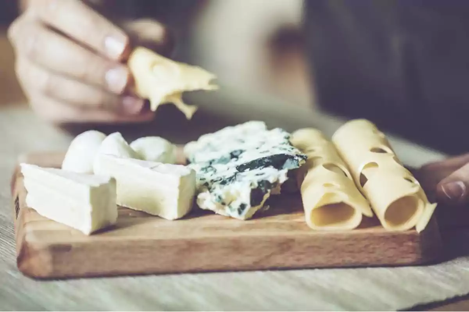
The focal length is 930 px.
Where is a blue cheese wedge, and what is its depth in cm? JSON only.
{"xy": [241, 168], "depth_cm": 58.5}
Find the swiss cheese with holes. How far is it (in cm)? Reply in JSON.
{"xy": [382, 177], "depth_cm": 57.3}
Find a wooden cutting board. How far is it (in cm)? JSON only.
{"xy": [205, 241], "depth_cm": 54.1}
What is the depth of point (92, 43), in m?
0.738
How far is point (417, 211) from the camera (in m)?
0.560
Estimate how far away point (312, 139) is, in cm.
64.9
